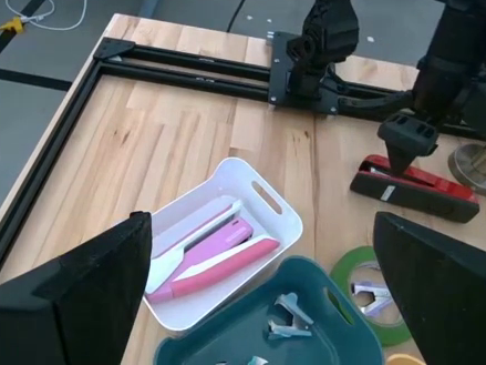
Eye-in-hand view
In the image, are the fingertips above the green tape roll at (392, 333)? yes
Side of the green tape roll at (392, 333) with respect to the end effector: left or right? right
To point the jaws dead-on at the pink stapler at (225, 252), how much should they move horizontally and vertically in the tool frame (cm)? 2.3 cm left, 19.3 cm down
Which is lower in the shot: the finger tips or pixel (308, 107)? the finger tips
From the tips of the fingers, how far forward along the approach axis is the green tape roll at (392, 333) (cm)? roughly 23.7 cm
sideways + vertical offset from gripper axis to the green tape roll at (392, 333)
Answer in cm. 17.8 cm right, 27.4 cm down
